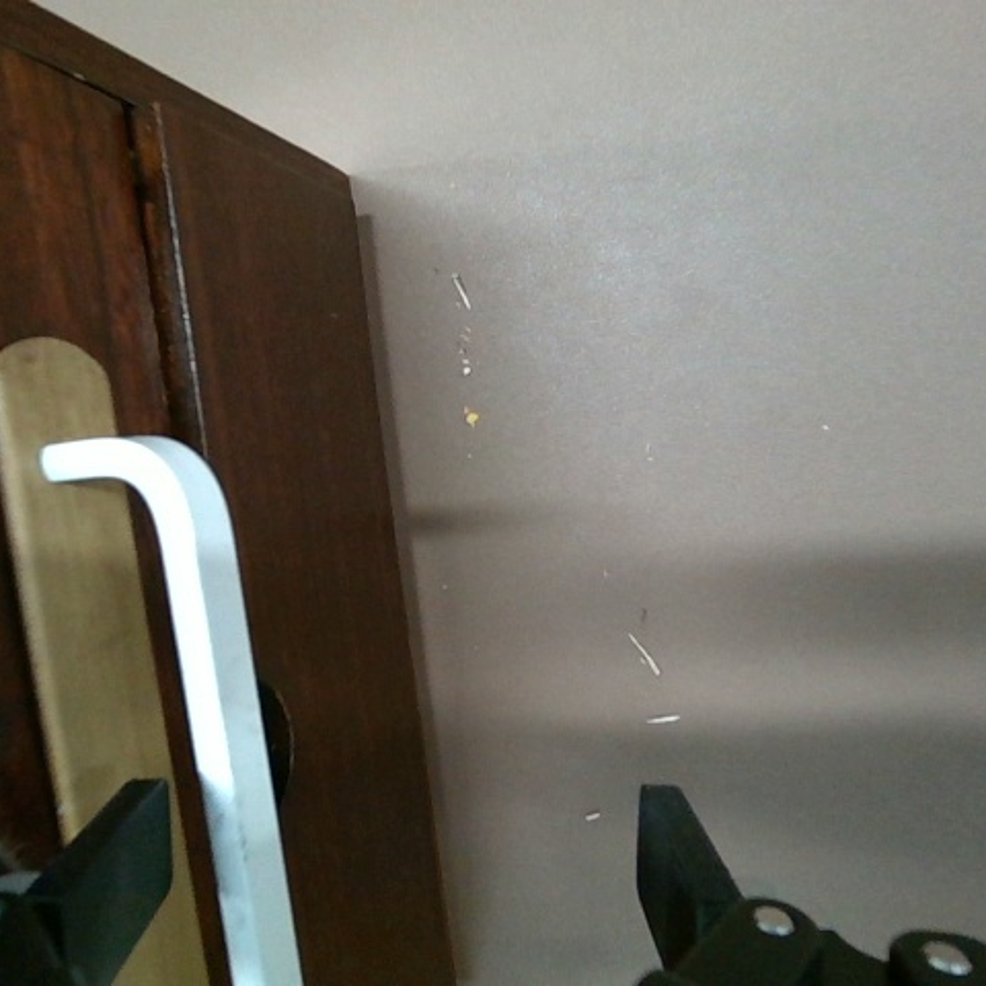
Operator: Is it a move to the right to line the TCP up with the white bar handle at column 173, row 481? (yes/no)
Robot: No
